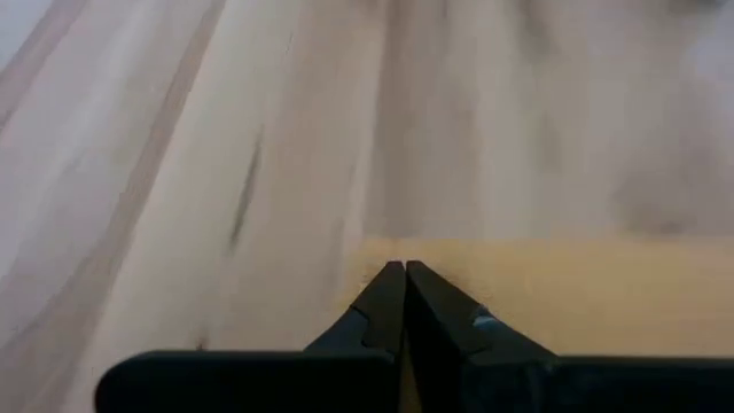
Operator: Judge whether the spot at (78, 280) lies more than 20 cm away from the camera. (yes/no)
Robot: No
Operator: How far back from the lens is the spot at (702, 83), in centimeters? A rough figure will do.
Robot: About 15 cm
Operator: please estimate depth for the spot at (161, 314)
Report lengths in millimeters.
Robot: About 132 mm
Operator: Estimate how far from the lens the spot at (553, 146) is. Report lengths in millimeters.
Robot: About 145 mm
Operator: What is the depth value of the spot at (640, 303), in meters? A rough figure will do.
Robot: About 0.11 m
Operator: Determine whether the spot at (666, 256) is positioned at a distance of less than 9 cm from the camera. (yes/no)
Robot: No
